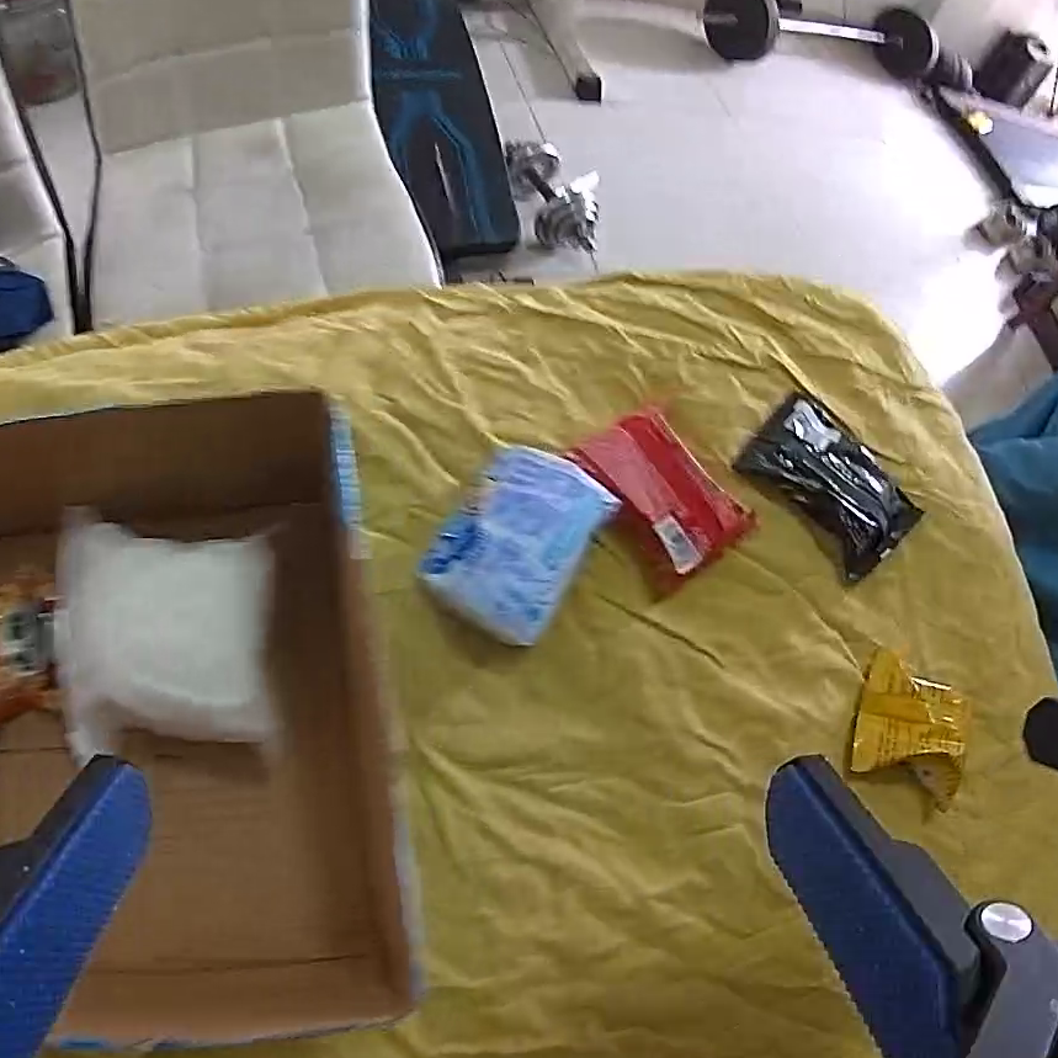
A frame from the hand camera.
Would the right arm have the shorter reach to the cardboard box seen at column 260, row 918, if arms stood at the photo's left and right edges?
No.

If the cardboard box seen at column 260, row 918 swapped spots with whatever lies at the centre of the frame, would the cardboard box seen at column 260, row 918 head left or right?
Right.

